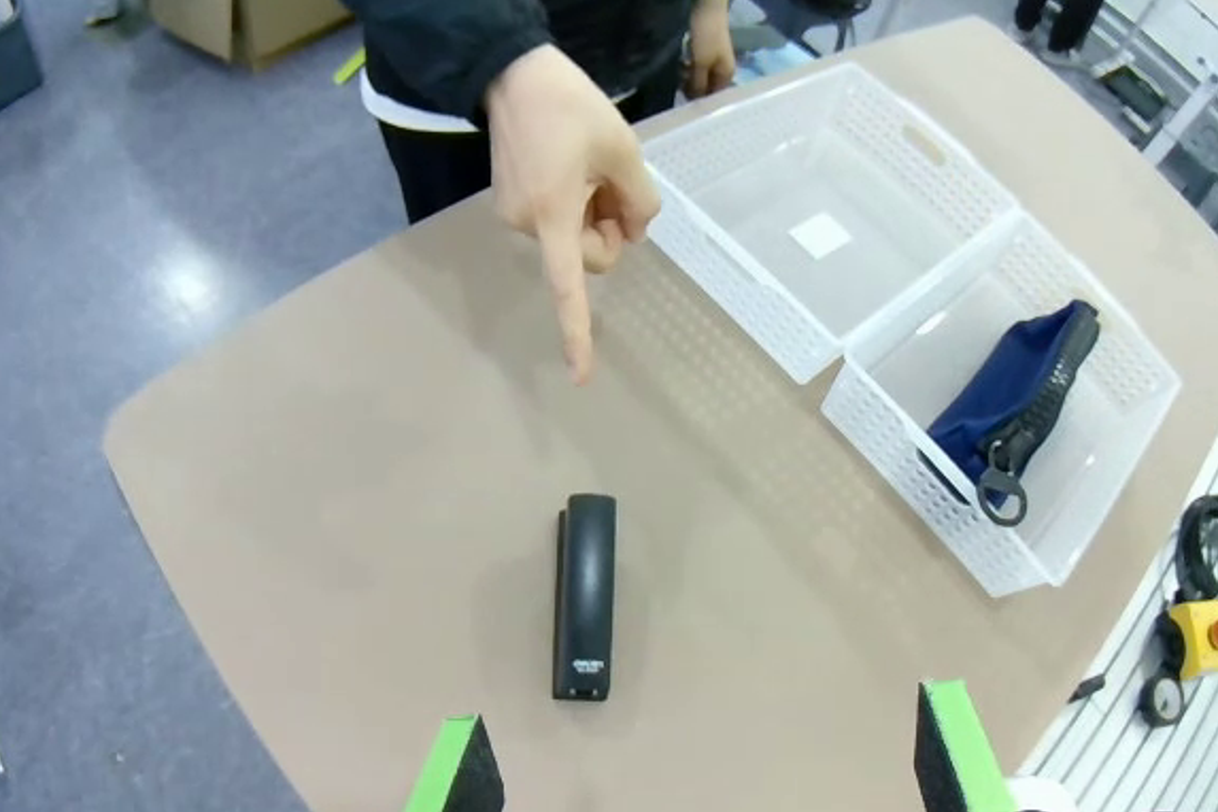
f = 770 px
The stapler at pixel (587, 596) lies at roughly 0.422 m from the camera.
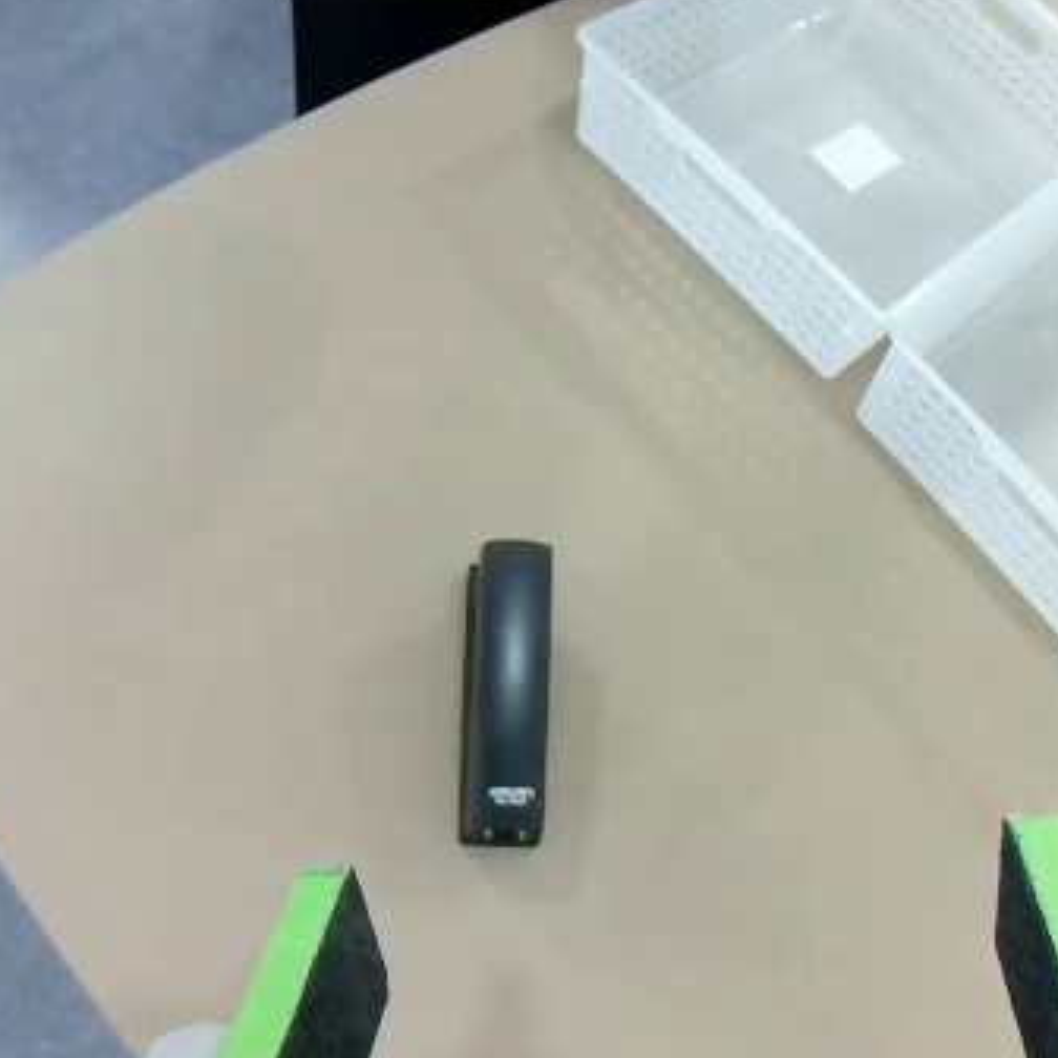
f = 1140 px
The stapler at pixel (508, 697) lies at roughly 0.421 m from the camera.
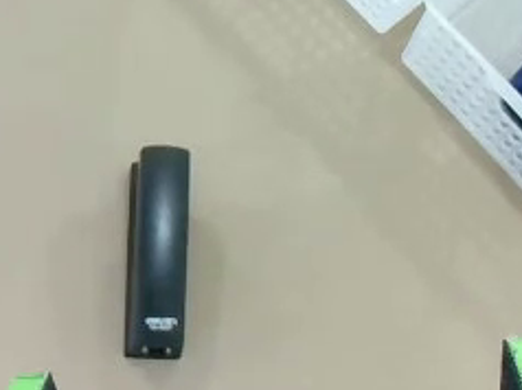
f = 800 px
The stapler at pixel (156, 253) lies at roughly 0.421 m from the camera.
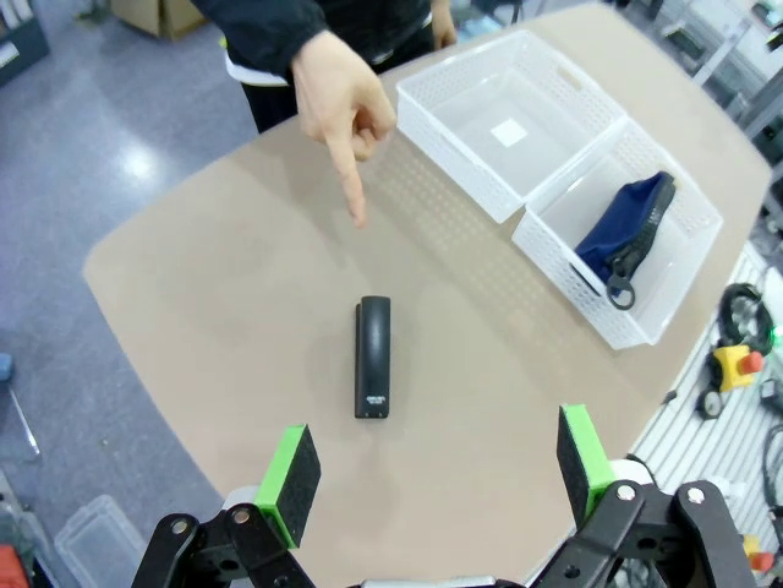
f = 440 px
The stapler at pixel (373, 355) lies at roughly 0.405 m from the camera.
